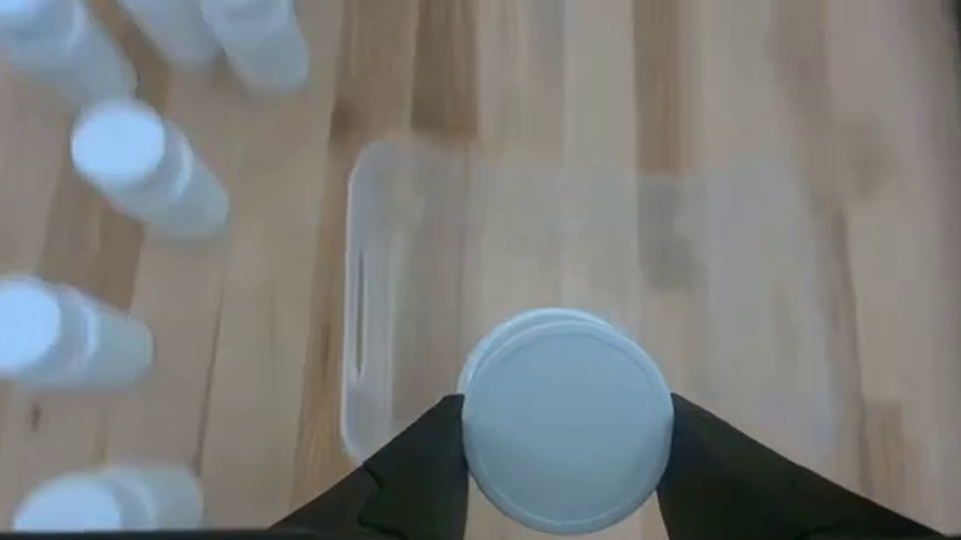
Prompt: How far ahead of your fingertips is the bottle located at (137, 160), counting only the way the gripper faces in centimetres? Roughly is fine.
Response: 14

Prompt: In the wrist cam, what up/down offset separates the end effector's pointing axis from the bottle located at (137, 160) in centimetres? Roughly is fine.
Response: up 4

Prompt: What is the lateral distance, with direction, from the gripper tips to the bottle located at (137, 160) in centimetres? Roughly is fine.
Response: left 16

